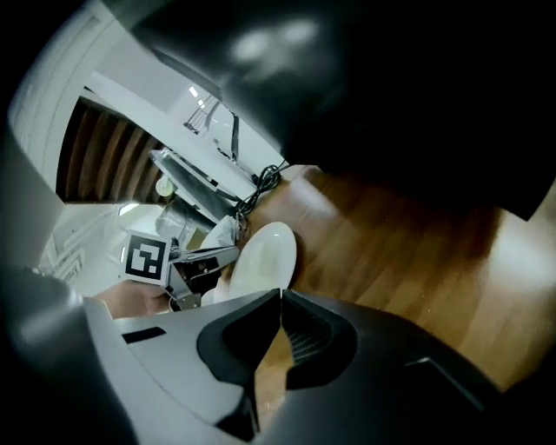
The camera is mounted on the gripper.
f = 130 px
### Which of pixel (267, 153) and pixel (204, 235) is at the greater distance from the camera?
pixel (204, 235)

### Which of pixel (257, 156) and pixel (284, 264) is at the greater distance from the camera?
pixel (257, 156)

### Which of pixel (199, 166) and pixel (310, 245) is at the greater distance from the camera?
pixel (199, 166)

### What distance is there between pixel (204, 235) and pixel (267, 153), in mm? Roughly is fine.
1640

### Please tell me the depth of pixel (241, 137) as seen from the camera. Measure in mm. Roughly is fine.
1157

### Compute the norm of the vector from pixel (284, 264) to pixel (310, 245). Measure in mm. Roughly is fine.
57

